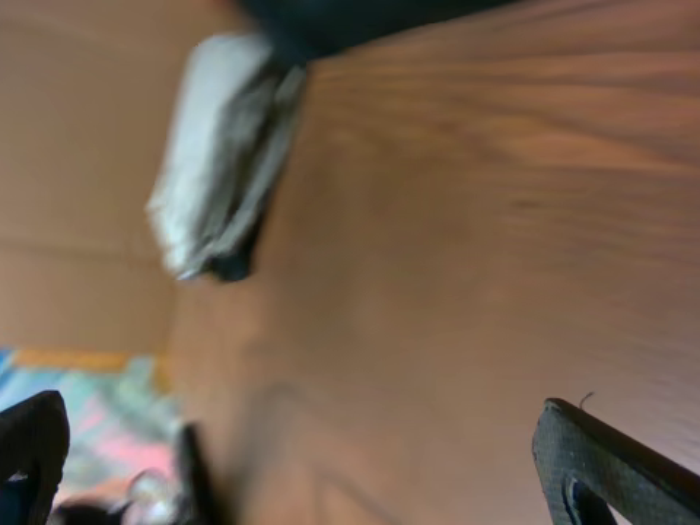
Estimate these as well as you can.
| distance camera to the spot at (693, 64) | 15 cm |
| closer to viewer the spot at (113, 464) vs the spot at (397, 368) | the spot at (397, 368) |
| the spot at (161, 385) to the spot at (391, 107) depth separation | 68 cm |
